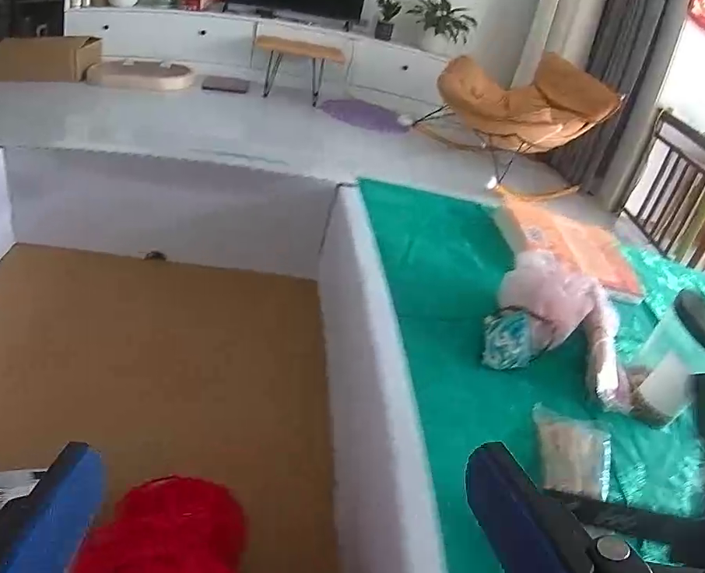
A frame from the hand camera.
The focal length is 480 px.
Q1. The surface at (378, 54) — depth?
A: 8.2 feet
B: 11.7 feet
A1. A

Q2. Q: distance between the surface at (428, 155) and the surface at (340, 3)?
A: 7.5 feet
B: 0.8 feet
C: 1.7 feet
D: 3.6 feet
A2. D

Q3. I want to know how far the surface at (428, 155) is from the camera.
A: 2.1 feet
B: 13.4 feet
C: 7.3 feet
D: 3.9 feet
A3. C

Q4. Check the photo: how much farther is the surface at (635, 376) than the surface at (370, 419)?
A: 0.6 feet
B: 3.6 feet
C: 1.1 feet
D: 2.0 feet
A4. A

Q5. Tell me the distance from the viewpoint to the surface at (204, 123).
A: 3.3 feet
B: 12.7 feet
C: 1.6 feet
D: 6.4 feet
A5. D

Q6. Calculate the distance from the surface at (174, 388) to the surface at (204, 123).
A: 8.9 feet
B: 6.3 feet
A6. B

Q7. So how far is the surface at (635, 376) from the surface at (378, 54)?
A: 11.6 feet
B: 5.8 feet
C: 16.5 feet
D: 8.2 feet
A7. D

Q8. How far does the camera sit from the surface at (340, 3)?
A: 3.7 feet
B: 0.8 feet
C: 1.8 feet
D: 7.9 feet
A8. D

